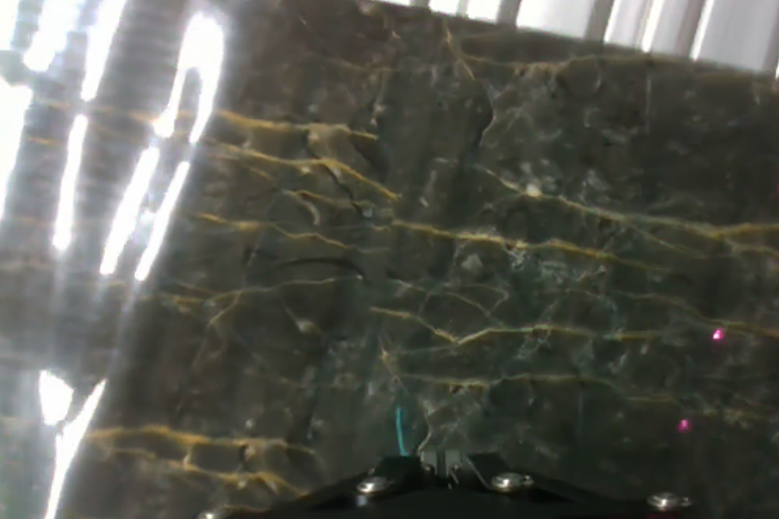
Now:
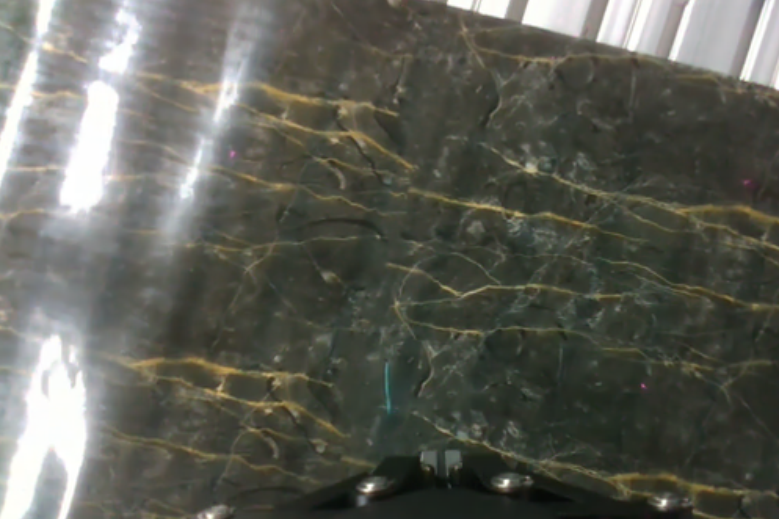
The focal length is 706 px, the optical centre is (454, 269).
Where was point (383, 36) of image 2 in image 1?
[356, 49]
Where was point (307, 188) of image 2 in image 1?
[277, 226]
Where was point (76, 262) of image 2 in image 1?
[19, 322]
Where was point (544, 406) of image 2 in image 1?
[564, 467]
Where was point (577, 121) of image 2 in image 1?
[585, 134]
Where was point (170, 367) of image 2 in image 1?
[128, 438]
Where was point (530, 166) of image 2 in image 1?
[532, 189]
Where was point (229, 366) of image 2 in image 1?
[195, 433]
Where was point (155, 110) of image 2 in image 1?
[102, 145]
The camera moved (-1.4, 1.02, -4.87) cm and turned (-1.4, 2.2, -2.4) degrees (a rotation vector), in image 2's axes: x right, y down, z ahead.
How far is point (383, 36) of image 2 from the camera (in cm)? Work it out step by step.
In image 1: (356, 49)
Lens distortion: small
Without the rotation = (356, 49) rotated by (1.4, -2.2, 2.4) degrees = (337, 24)
Disparity in x = 337 - 383 = -46 px
Pixels from centre = 337 - 454 = -117 px
Depth = (focal length × move right - pixels from centre × move ahead) / disparity = (706 × (-1.4) - (-117) × (-4.87)) / (-46) = (-988.4 - 569.79) / (-46) = -1558.19 / (-46) = 33.9 cm
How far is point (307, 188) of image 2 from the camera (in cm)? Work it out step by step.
In image 1: (277, 226)
Lens distortion: small
Without the rotation = (277, 226) rotated by (1.4, -2.2, 2.4) degrees = (250, 200)
Disparity in x = 250 - 307 = -57 px
Pixels from centre = 250 - 454 = -204 px
Depth = (focal length × move right - pixels from centre × move ahead) / disparity = (706 × (-1.4) - (-204) × (-4.87)) / (-57) = (-988.4 - 993.48) / (-57) = -1981.88 / (-57) = 34.8 cm
